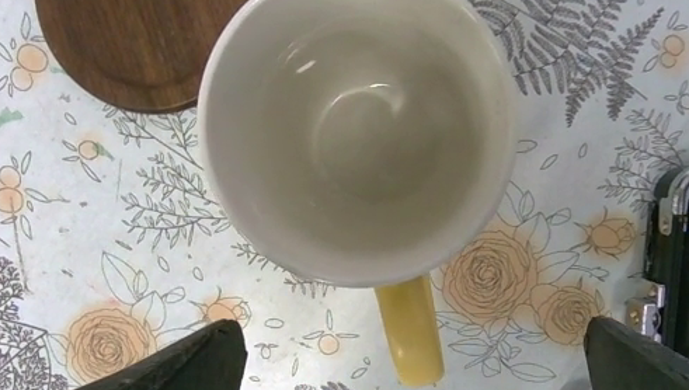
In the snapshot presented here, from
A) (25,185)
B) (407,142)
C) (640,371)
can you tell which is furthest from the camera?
(25,185)

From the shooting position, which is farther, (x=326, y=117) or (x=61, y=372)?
(x=61, y=372)

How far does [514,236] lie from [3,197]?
22.1cm

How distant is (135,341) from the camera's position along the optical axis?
277 millimetres

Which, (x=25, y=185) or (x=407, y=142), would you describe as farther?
(x=25, y=185)

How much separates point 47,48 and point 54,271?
95 mm

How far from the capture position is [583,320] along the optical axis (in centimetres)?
25.5

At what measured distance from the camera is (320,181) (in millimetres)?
256

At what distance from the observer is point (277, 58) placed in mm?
178

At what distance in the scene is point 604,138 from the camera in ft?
0.826

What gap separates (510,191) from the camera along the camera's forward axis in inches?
10.12

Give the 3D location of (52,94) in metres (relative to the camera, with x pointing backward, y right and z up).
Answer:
(-0.276, -0.121, 0.041)

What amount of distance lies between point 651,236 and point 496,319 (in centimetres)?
7.4

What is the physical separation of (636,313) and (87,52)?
0.805ft

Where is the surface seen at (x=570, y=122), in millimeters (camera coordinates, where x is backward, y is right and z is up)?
(-253, 97, 31)

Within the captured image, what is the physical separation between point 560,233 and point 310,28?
145 mm

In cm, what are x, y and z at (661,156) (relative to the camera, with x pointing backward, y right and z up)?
(-24.9, 13.7, 1.7)

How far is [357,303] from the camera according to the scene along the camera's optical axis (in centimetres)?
26.6

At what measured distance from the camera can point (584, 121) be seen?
252 mm

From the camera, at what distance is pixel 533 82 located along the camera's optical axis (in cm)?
25.4

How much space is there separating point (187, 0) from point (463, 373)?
0.195 m

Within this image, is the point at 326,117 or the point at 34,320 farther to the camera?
the point at 34,320

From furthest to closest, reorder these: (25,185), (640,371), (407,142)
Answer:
1. (25,185)
2. (407,142)
3. (640,371)
